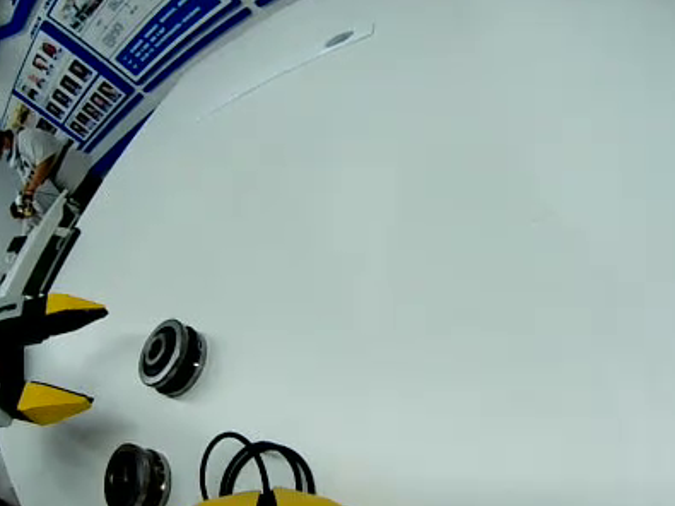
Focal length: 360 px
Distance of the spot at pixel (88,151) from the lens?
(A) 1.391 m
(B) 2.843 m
B
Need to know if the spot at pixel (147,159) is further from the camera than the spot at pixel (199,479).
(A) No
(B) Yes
B
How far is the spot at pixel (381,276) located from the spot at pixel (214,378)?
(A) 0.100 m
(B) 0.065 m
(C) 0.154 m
A
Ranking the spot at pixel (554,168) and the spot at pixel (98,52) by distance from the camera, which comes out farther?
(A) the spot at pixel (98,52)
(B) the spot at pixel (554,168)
A
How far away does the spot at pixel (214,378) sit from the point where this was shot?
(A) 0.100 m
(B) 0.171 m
B
